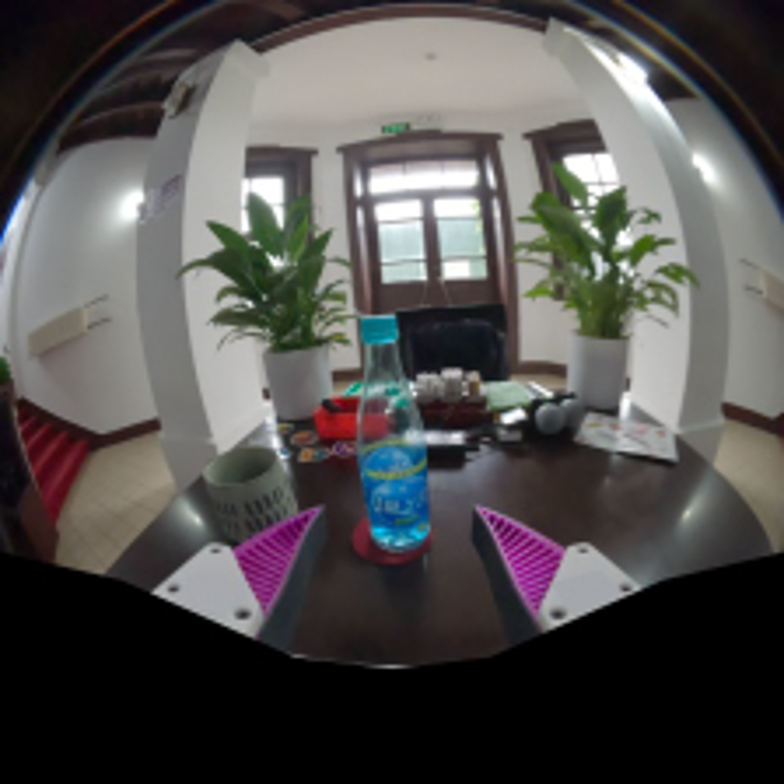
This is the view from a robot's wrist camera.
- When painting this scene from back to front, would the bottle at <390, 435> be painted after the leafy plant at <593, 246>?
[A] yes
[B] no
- [A] yes
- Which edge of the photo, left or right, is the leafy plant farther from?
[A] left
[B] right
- [A] left
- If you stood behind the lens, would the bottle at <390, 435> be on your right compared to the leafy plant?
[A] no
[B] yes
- [A] no
